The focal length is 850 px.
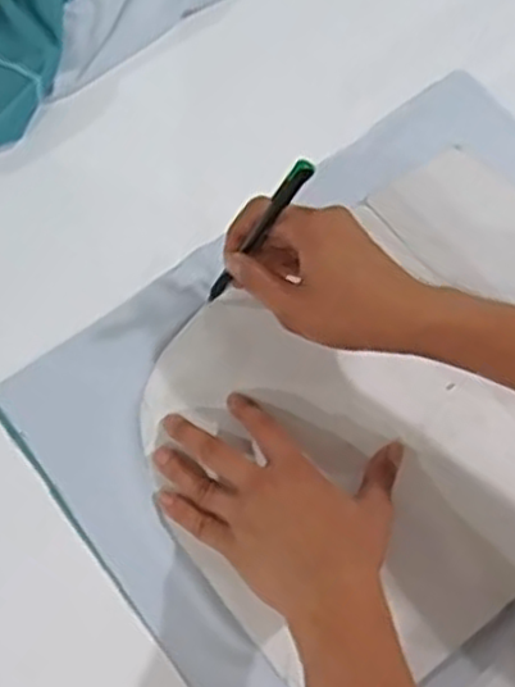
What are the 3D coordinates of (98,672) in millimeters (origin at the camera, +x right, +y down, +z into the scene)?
(-110, 229, 584)

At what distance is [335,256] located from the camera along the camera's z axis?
1.681 ft

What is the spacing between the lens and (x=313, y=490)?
50.1 cm

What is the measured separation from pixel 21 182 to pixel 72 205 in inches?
1.62

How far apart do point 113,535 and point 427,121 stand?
1.275 feet

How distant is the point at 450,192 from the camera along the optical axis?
0.65 m

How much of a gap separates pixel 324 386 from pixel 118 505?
0.16 metres

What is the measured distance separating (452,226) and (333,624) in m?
0.33

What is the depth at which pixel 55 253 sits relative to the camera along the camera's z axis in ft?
2.22

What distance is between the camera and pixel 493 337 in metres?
0.46

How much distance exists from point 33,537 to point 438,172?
1.338 ft

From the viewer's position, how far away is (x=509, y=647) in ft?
1.70

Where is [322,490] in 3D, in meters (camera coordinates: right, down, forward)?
(0.039, 0.088, 0.504)

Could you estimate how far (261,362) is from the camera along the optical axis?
593mm

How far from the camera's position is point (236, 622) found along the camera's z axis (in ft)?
1.74

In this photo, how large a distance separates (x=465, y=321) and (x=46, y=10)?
1.445 feet

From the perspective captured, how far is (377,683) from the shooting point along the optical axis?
387mm

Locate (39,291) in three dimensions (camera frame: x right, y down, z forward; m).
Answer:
(-0.169, -0.039, 0.675)
